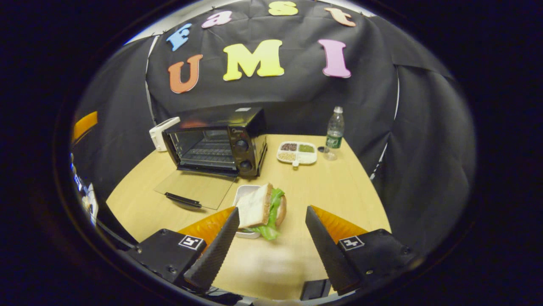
What's the z-distance of the sandwich near (262, 210) from the camera, in cm? A rough figure will do. Digits only. 21
From the camera, how far is the toaster oven near (216, 140), in cm? A rough figure will do. Digits only. 61
I'd like the distance from the camera to the surface at (340, 204). (Unit: cm) A rough figure will do. Digits only. 32
Estimate, in the real 3D scene, the distance from the toaster oven near (216, 140) to the sandwich near (262, 210). (Unit: cm) A rough figure will do. Digits only. 51
